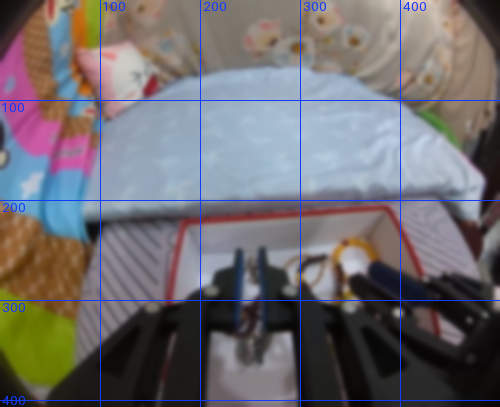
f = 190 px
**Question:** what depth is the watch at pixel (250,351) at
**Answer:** The camera is 13.2 cm from the watch at pixel (250,351).

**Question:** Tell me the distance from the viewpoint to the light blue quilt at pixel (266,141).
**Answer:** About 32.9 cm.

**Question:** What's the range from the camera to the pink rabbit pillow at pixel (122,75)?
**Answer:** Close to 47.4 cm.

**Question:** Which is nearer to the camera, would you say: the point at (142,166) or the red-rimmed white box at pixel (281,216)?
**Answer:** The nearer one is the red-rimmed white box at pixel (281,216).

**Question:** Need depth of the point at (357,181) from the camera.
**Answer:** Approximately 25.2 cm.

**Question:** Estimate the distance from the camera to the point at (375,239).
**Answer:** Around 20.6 cm.

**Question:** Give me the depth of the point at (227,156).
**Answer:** 29.7 cm.

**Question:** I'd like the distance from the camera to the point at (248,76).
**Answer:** 71.1 cm.

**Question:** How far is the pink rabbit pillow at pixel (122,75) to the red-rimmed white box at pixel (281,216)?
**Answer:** About 75.6 cm.

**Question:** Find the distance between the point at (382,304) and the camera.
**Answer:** Somewhere near 8.3 cm.

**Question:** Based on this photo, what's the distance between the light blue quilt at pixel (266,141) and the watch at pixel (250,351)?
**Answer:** I'd say 31.1 cm.

